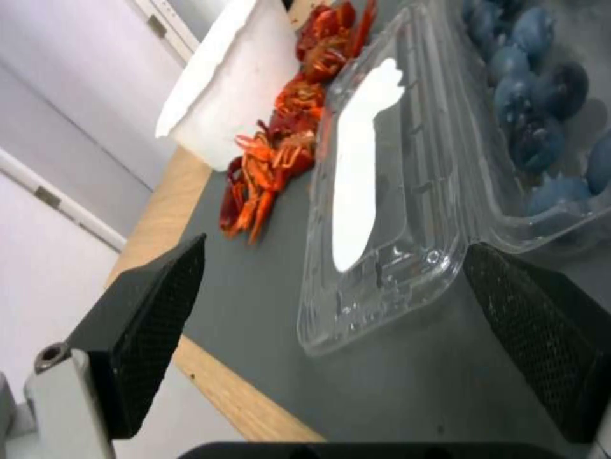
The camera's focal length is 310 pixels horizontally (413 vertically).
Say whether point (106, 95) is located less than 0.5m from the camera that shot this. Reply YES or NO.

NO

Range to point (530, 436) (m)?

0.111m

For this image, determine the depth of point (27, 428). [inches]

2.4in

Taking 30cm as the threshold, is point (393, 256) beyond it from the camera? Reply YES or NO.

NO

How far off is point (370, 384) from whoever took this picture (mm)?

161mm

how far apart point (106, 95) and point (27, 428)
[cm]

102.8cm

